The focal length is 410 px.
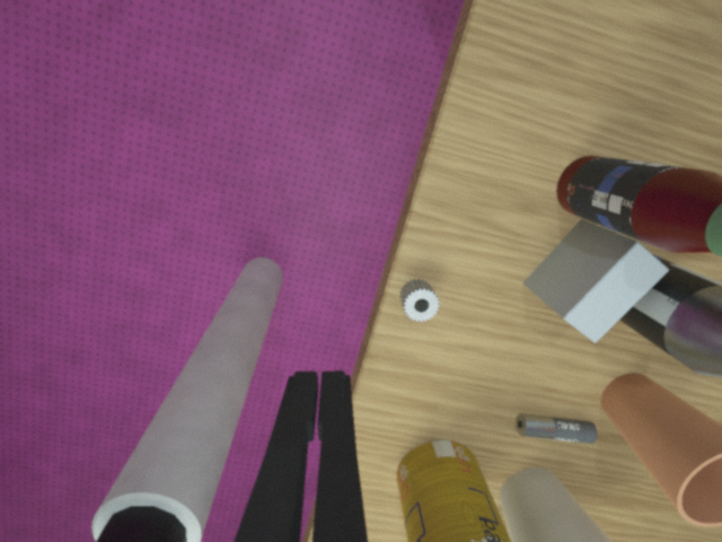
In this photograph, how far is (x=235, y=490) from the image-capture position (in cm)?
115.1

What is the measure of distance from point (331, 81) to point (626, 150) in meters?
0.648

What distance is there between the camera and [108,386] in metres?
1.014

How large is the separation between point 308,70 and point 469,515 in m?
0.782

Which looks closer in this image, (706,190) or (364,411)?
(706,190)

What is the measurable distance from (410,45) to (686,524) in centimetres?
82.6

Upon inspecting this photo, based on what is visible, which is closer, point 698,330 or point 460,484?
point 698,330

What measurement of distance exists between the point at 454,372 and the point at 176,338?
82.6 cm

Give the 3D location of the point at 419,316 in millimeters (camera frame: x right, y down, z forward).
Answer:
(42, 33, 297)

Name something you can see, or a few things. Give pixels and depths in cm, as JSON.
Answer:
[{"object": "gear", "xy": [421, 306], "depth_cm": 30.5}, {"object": "can", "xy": [447, 496], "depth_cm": 30.5}, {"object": "box", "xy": [595, 278], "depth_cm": 25.7}, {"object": "bottle", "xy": [646, 201], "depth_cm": 20.9}, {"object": "cup", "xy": [670, 444], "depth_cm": 28.2}, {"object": "battery", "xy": [556, 428], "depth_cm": 34.6}]

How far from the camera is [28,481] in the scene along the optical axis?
1.096m

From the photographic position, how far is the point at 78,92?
2.598 ft

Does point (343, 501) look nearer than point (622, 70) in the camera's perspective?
Yes

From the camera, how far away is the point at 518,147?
281 millimetres

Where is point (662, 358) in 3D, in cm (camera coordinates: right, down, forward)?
(25.5, 7.4, 34.9)

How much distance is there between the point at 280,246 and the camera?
92.1cm

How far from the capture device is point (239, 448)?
1.103 meters

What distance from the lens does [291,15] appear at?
0.771 meters
